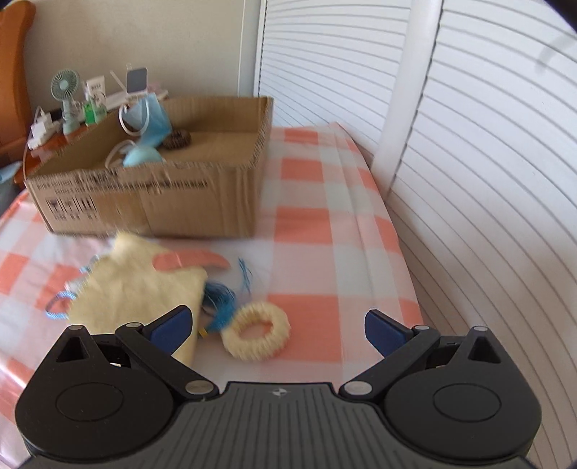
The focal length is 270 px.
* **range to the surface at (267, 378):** 15.7 centimeters
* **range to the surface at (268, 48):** 72.1 centimeters
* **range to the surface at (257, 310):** 18.1 centimeters
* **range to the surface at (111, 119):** 31.8 centimeters
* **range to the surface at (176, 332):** 12.0 centimeters
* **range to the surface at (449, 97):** 22.2 centimeters
